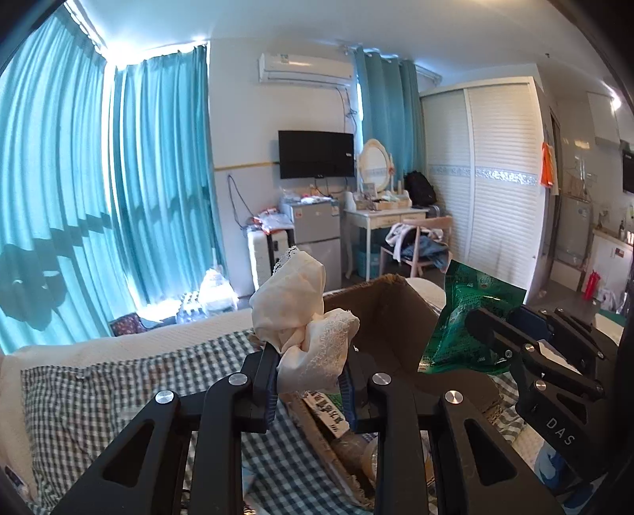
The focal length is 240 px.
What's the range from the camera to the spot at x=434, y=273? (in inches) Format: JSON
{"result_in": 91.0}

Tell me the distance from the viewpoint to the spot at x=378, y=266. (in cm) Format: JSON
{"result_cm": 208.8}

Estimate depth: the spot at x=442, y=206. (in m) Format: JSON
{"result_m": 2.379}

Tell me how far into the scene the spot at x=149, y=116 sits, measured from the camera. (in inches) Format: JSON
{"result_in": 56.8}

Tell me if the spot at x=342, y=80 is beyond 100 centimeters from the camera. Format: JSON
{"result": true}

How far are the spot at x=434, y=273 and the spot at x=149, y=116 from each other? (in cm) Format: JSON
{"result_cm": 312.4}

